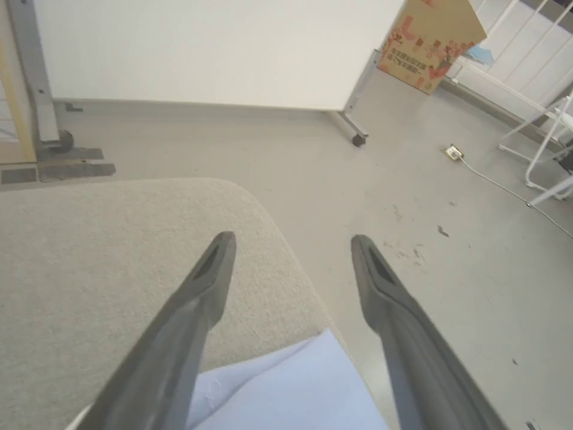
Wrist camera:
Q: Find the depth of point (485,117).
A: 2488 mm.
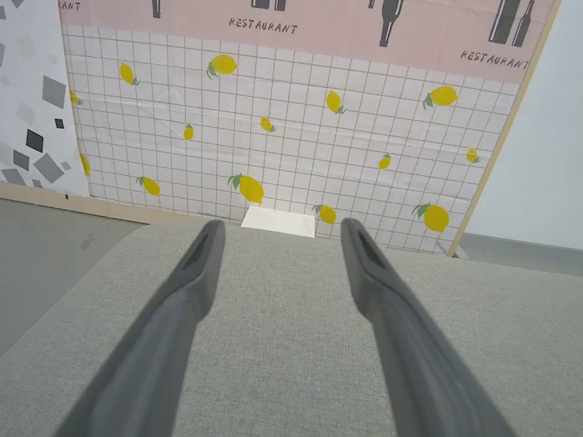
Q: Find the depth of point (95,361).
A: 237 mm.
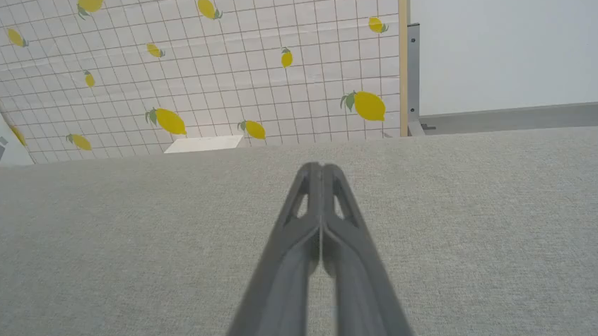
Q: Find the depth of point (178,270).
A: 283 mm.
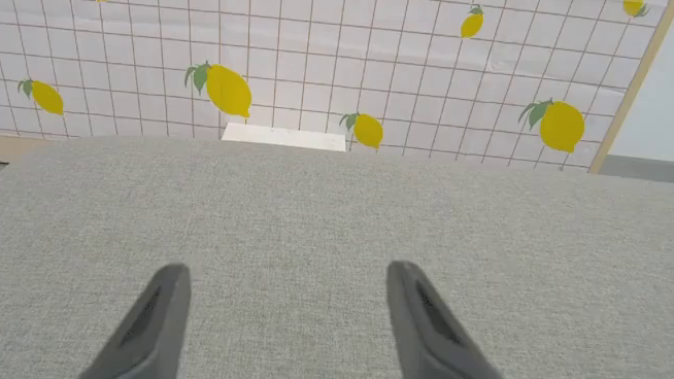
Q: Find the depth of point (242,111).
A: 877 mm.
